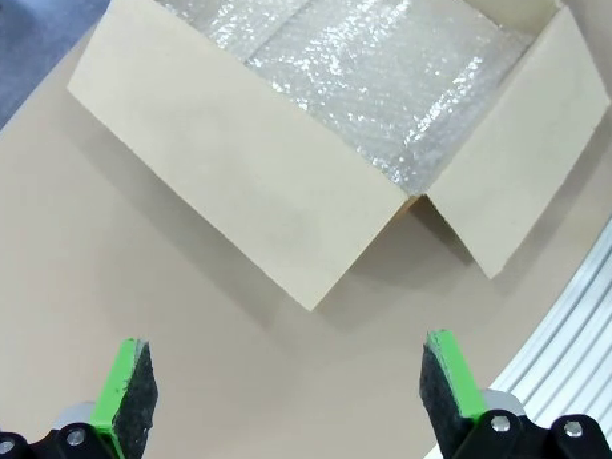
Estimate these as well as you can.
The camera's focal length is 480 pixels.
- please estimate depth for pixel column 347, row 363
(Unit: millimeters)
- About 451 mm
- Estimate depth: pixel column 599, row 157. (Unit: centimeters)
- About 46.5 cm
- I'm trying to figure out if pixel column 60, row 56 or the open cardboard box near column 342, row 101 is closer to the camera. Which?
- The open cardboard box near column 342, row 101
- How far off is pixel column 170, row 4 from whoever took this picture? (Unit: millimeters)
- About 476 mm
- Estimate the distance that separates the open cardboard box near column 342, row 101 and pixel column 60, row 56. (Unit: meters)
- About 1.411 m
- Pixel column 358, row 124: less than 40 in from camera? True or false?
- True
